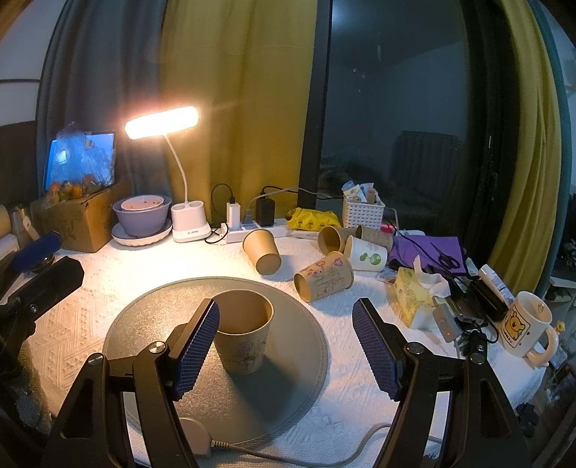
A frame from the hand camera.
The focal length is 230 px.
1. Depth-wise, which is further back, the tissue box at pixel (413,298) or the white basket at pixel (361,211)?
The white basket.
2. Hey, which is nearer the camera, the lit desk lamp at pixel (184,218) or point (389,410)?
Point (389,410).
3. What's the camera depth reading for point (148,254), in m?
0.470 m.
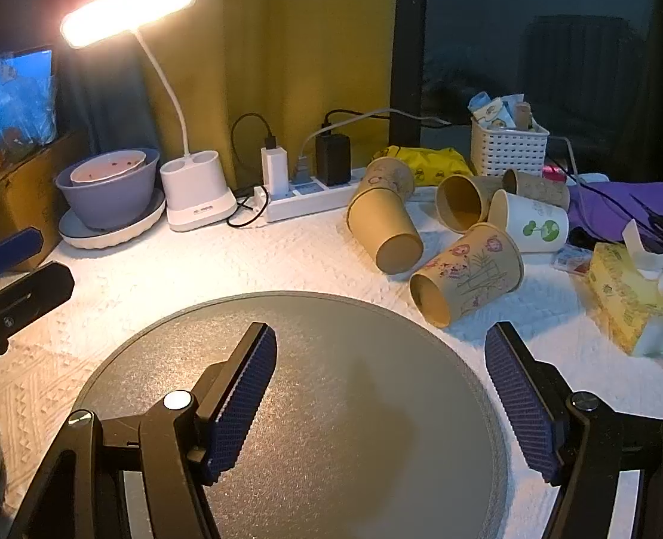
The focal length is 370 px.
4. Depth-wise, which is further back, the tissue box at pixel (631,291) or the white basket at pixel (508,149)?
The white basket.
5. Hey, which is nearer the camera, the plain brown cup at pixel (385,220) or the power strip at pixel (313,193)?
The plain brown cup.
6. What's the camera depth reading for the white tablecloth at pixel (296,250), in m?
0.432 m.
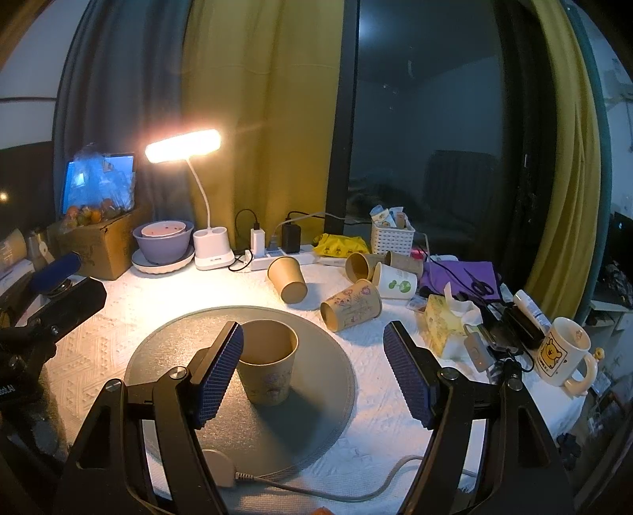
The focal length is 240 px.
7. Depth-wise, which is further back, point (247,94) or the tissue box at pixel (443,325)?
Point (247,94).
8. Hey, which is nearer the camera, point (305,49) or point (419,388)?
Point (419,388).
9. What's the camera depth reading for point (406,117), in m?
0.661 m.
